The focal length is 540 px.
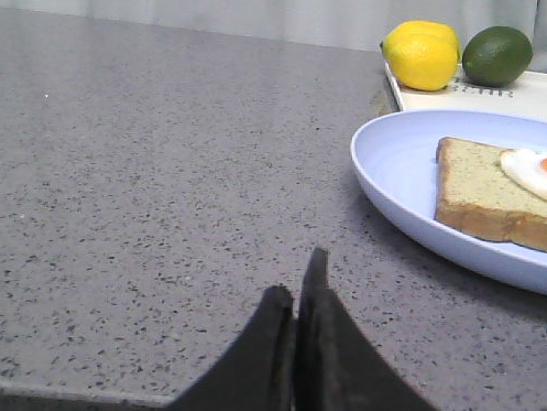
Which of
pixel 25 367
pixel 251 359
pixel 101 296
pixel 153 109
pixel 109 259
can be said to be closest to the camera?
pixel 251 359

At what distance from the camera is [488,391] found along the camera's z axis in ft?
0.649

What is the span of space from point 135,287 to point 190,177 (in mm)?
115

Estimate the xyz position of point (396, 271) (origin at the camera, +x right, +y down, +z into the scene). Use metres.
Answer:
(0.061, 0.033, 0.264)

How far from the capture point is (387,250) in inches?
11.08

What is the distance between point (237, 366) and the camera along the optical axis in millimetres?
83

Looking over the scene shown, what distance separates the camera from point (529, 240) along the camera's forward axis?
280 mm

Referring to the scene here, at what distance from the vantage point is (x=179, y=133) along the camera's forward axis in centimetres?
40.6

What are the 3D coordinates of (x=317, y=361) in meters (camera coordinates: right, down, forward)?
(0.007, 0.026, 0.090)

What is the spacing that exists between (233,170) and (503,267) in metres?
0.184

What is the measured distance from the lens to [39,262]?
251 millimetres

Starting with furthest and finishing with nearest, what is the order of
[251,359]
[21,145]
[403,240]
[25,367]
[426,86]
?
[426,86], [21,145], [403,240], [25,367], [251,359]

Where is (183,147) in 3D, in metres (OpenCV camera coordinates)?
(-0.063, -0.041, 0.385)

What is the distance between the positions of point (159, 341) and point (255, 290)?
0.165 feet

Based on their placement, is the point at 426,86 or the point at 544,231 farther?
the point at 426,86

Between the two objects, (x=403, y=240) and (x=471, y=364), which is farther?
(x=403, y=240)

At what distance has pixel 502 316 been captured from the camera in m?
0.238

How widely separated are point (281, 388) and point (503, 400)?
0.473 feet

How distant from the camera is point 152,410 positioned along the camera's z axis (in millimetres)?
183

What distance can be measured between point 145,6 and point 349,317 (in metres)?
0.722

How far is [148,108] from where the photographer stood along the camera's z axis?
0.451m

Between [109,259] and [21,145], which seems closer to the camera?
[109,259]

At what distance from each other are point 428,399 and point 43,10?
0.747 m
